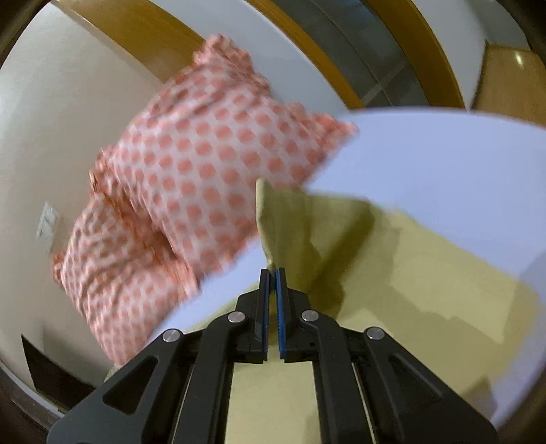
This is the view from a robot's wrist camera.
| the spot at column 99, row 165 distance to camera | 32.0 centimeters |
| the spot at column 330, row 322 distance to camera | 7.0 centimeters |
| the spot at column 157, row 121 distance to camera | 29.2 centimeters |
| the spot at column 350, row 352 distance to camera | 6.1 centimeters |
